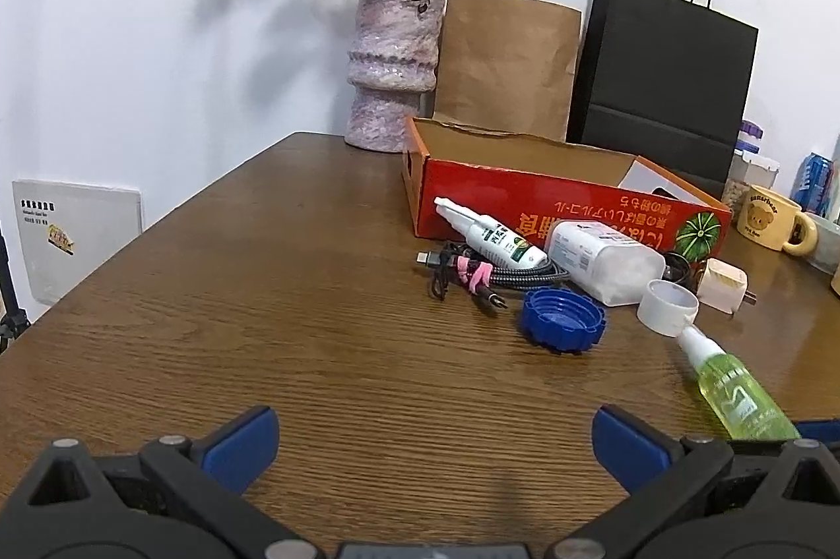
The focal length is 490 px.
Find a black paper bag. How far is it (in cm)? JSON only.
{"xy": [664, 66], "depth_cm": 60.7}
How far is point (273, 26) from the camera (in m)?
0.705
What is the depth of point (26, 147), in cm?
79.7
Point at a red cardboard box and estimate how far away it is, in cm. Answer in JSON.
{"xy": [522, 180], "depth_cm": 40.4}
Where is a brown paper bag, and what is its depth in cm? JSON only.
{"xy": [507, 52], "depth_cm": 65.9}
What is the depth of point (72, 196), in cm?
84.0
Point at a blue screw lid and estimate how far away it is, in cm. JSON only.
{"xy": [562, 331], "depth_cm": 28.4}
